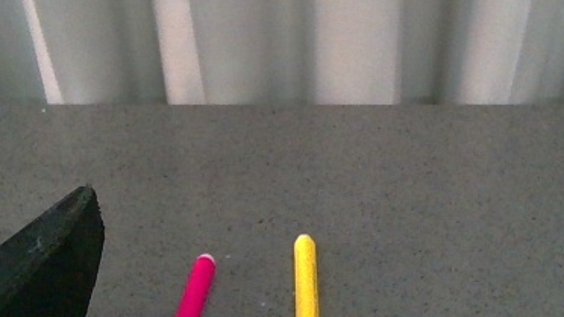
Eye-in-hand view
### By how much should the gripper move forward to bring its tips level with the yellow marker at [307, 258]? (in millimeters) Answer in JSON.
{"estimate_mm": 238}

